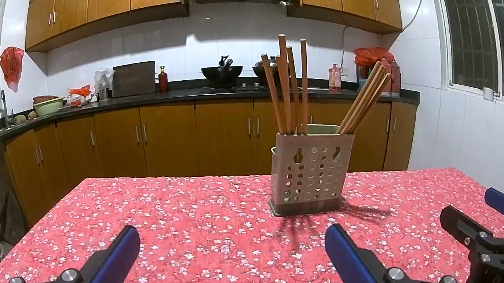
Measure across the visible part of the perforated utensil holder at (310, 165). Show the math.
Actual size ≈ 15.7 cm
Opposite edges: (309, 213), (313, 124)
Size in pixels = √((313 − 309)² + (213 − 124)²) = 89 px
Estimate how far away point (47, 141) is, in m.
1.249
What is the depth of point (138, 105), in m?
1.380
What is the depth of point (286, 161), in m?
0.337
